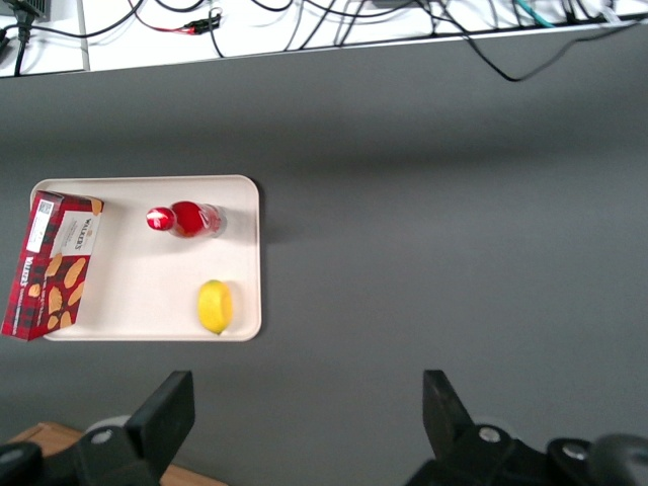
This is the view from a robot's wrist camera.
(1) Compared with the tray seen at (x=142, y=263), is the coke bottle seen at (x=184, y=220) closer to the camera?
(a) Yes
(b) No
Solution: (a) Yes
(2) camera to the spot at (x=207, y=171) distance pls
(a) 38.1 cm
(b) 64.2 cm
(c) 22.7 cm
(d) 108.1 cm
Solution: (b) 64.2 cm
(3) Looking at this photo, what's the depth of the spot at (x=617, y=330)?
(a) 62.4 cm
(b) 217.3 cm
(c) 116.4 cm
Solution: (a) 62.4 cm
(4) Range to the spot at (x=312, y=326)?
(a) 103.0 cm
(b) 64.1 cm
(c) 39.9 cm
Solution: (b) 64.1 cm
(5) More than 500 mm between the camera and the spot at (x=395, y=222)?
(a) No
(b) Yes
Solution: (b) Yes
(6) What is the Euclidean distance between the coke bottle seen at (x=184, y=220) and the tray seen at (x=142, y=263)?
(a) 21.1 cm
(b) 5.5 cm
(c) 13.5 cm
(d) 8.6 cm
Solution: (a) 21.1 cm
